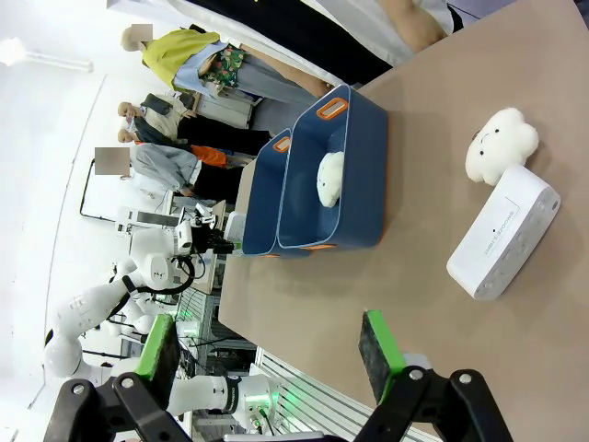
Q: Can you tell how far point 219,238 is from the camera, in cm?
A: 97.0 cm
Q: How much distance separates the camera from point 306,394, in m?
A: 0.888 m
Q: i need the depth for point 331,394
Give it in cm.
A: 78.7 cm
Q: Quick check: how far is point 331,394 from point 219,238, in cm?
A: 54.2 cm
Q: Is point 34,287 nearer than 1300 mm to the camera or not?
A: no
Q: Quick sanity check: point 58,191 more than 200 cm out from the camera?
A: yes
